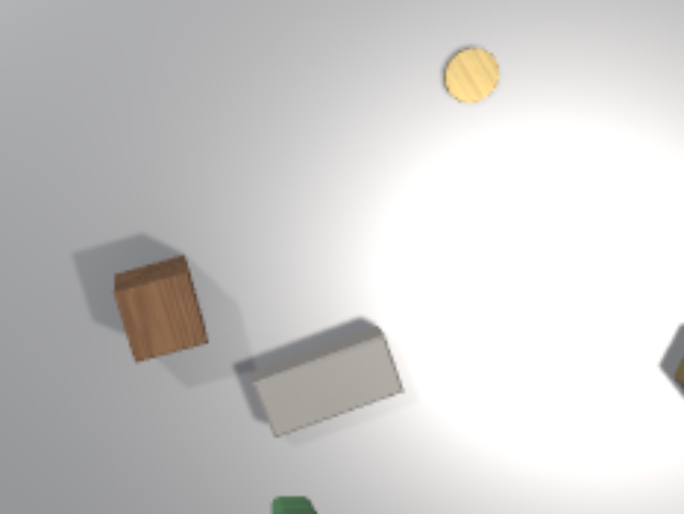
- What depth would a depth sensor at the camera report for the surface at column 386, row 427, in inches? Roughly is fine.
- It's 16 inches away.
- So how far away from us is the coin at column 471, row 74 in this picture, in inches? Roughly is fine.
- About 14 inches from the camera.
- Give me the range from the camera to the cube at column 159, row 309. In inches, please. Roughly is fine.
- Estimated at 13 inches.
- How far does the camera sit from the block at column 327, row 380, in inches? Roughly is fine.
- Somewhere near 15 inches.
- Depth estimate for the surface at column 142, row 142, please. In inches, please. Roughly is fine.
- It's 14 inches away.
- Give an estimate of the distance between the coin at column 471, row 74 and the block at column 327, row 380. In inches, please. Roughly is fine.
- Around 5 inches, point to point.
